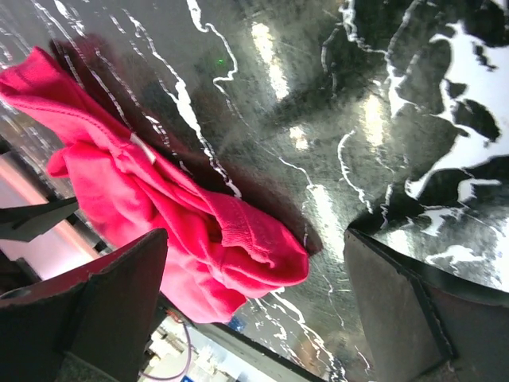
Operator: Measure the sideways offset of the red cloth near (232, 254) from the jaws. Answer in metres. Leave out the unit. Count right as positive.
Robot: -0.014
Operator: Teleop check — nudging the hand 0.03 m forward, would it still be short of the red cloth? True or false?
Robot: false
